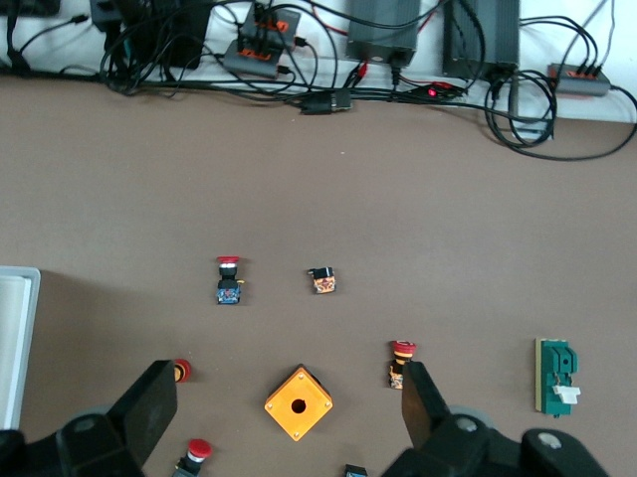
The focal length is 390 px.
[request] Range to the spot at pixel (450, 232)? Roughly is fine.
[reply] About 27 inches
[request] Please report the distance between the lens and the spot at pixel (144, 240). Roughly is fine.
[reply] About 26 inches
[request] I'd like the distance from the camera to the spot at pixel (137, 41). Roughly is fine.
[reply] About 25 inches
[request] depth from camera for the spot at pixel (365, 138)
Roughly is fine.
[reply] About 27 inches
